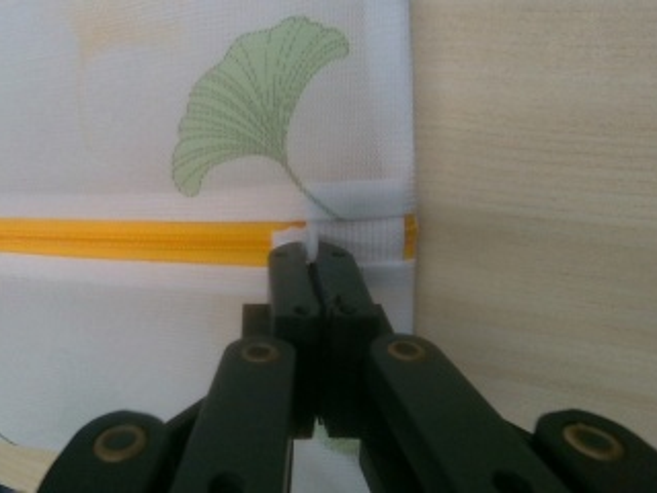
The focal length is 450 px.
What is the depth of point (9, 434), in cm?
18.1
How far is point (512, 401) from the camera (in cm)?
11.9
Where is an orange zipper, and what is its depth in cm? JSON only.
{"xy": [35, 237], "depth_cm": 15.8}
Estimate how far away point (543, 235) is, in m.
0.108
